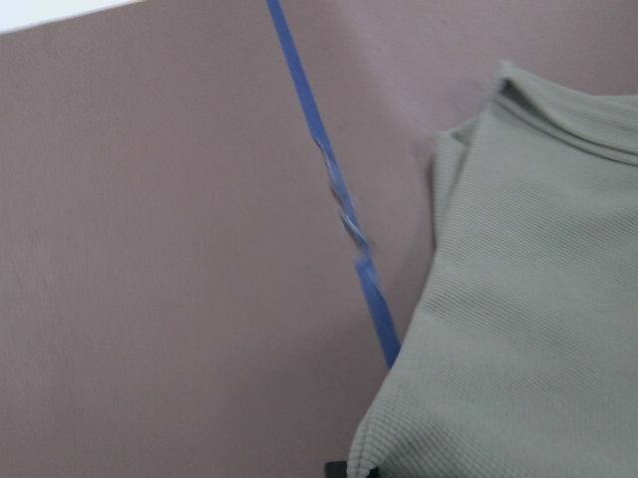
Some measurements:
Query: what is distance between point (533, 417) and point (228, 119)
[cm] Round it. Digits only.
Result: 26
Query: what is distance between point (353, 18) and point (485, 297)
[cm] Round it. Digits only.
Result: 25
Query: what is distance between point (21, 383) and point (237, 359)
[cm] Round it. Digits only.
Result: 12
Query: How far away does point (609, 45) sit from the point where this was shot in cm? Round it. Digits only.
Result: 33
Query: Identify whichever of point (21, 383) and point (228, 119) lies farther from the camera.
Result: point (228, 119)
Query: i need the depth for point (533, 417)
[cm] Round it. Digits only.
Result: 21
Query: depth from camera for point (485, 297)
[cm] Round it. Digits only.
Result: 24
